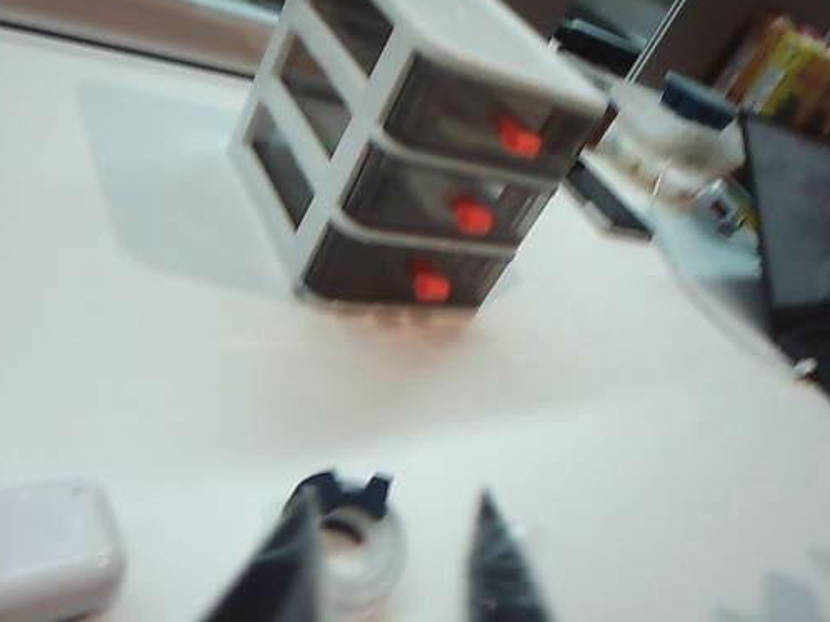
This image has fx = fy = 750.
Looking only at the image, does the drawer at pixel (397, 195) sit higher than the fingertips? Yes
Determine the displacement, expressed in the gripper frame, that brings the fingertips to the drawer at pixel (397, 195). Left 1.3 in, down 3.9 in, forward 11.4 in
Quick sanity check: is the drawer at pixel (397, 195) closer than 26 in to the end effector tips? Yes
